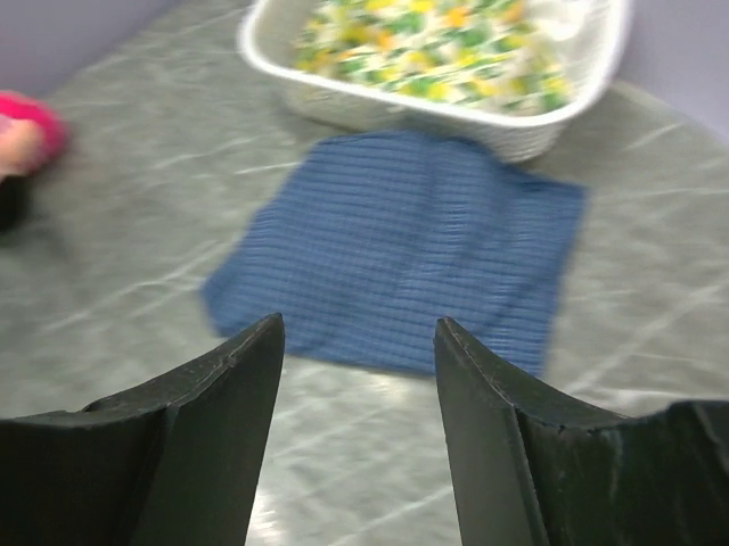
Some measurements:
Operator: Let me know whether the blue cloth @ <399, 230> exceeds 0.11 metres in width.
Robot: Yep.
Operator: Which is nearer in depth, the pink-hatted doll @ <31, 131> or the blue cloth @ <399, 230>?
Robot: The blue cloth, it seems.
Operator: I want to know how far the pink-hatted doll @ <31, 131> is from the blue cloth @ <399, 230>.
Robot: Somewhere around 41.9 centimetres.
